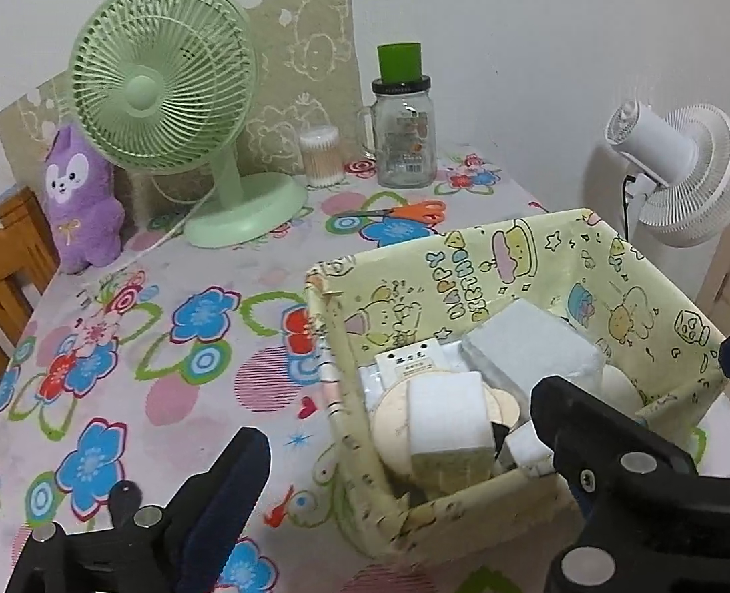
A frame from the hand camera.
[INFO] distance the spot at (573, 117) to the spot at (92, 141) (m): 0.759
[INFO] range to the spot at (317, 108) (m): 0.567
[INFO] the spot at (220, 19) ↔ the spot at (709, 395) distance (m): 0.441
[INFO] range to the spot at (573, 117) (m): 0.642
[INFO] the spot at (622, 150) z-depth (m): 0.551
